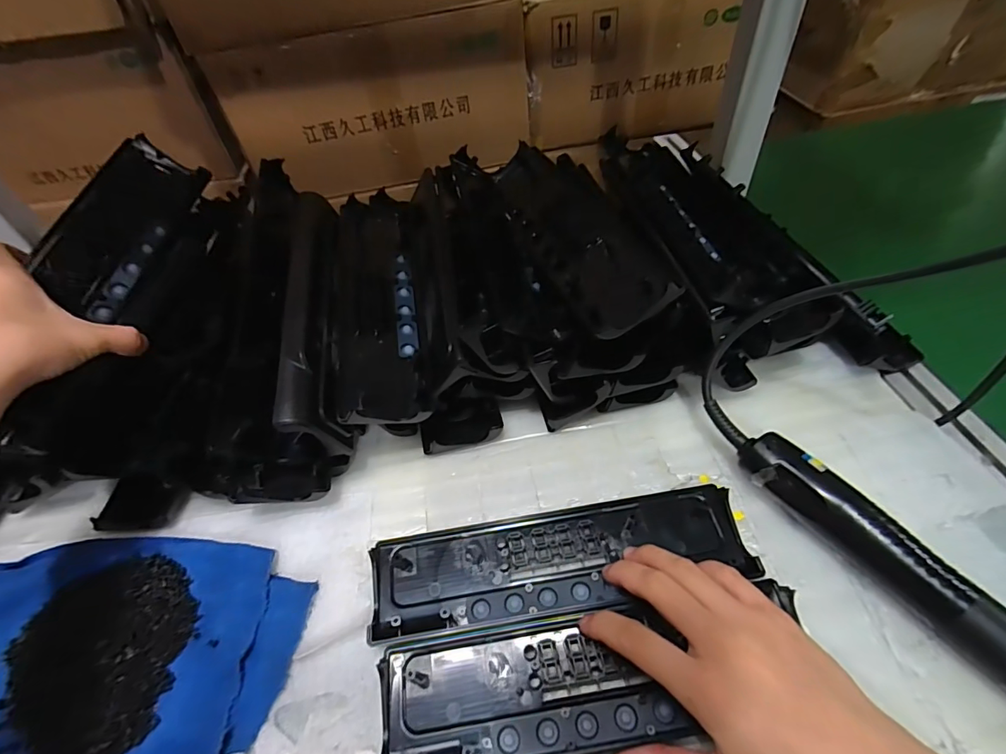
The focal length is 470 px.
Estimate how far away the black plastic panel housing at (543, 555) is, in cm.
31.9
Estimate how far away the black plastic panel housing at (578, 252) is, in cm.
41.7
